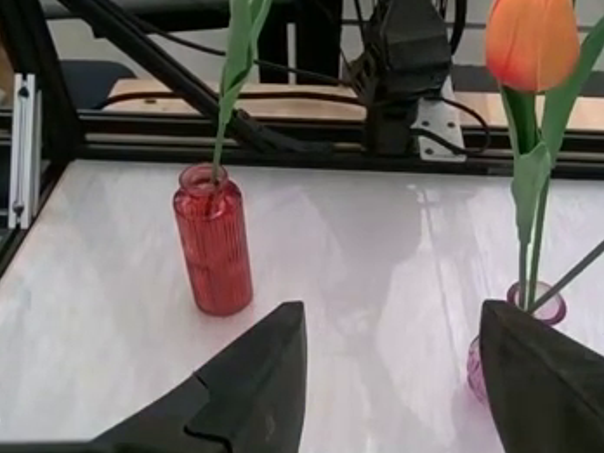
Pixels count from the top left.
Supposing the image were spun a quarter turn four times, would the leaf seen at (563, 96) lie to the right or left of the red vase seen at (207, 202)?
right
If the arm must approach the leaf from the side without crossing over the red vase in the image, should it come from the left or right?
right
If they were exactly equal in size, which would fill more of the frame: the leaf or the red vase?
the leaf
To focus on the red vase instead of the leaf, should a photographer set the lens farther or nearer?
farther
